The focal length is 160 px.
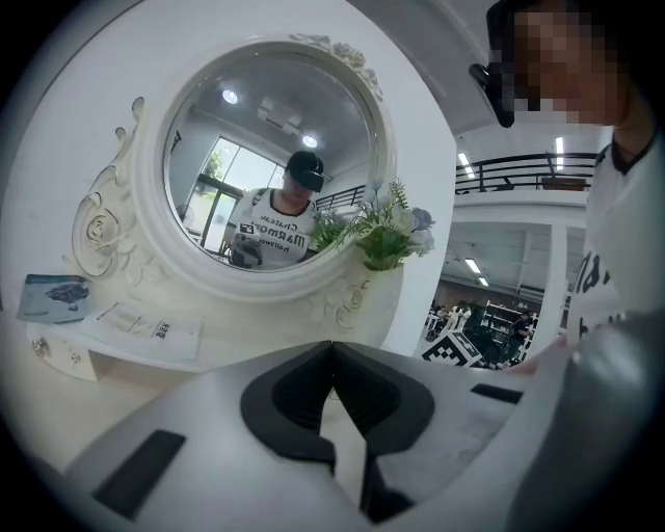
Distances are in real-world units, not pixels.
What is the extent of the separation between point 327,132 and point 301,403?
1.523 feet

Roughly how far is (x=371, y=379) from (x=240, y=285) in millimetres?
238

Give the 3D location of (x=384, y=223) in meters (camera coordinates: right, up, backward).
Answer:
(0.078, 0.060, -0.216)

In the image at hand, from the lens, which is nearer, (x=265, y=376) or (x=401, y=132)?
(x=265, y=376)

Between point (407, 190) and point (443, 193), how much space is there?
341 mm

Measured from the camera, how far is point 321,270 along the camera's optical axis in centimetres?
30.6

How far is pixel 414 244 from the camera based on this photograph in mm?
240

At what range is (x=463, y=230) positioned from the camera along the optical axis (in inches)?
92.68

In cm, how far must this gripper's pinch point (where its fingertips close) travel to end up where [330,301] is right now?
23.0

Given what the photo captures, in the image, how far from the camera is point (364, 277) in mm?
320

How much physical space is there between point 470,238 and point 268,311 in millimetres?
3842

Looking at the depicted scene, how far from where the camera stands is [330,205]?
13.43 inches

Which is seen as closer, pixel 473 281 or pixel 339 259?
pixel 339 259

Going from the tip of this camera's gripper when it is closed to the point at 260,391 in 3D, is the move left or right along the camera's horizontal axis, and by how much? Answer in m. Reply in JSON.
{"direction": "left", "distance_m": 0.036}

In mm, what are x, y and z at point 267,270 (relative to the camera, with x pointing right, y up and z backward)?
(-116, -10, -275)

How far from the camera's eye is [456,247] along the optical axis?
127.99 inches

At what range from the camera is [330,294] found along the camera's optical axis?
0.336 meters

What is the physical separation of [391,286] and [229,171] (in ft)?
1.215

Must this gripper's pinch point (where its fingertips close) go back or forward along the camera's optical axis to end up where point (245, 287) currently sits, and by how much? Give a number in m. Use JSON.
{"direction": "forward", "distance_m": 0.128}

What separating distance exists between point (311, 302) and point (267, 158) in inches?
12.04

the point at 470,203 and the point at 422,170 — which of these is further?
the point at 470,203

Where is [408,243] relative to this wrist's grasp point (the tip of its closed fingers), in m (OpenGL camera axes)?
(0.116, 0.088, -0.125)

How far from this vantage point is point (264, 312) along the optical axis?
0.270 m

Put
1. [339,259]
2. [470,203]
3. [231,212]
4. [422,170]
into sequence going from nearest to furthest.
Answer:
1. [231,212]
2. [339,259]
3. [422,170]
4. [470,203]

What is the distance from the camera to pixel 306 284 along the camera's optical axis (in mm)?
292

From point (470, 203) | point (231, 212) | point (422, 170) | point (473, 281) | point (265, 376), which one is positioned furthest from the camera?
point (473, 281)

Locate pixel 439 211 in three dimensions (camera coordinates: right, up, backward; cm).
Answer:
(47.9, 23.9, -59.9)
